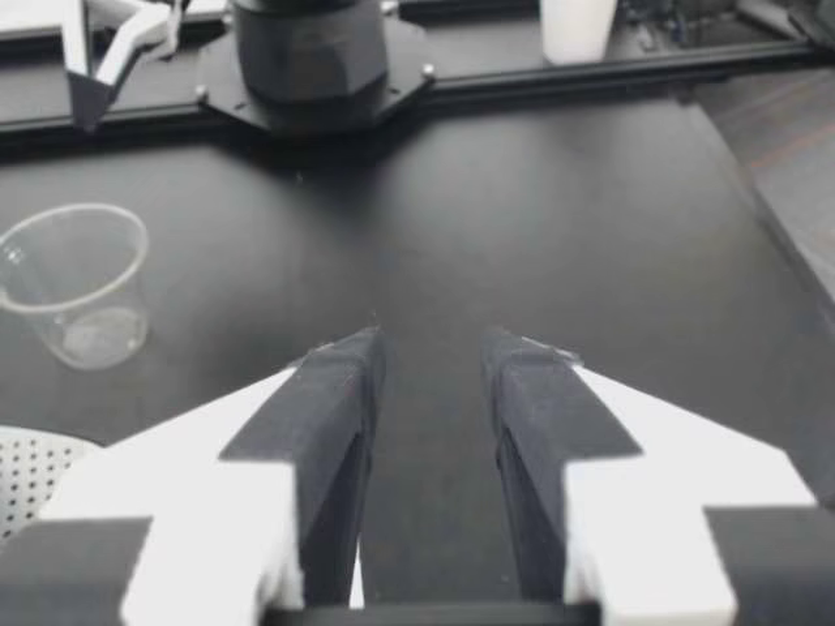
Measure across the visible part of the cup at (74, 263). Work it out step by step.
Physical span ≈ 9.8 cm
Opposite edges: (74, 205), (74, 367)
Apparent span = 367 - 205 = 162 px
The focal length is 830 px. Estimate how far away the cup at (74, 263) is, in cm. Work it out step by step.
Depth = focal length · physical span / apparent span = 830 · 9.8 / 162 = 50.2 cm
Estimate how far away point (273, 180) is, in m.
0.621
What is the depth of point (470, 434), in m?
0.460
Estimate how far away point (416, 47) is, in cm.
71.6
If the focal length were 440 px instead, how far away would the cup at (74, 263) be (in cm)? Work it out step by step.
Depth = focal length · physical span / apparent span = 440 · 9.8 / 162 = 26.6 cm
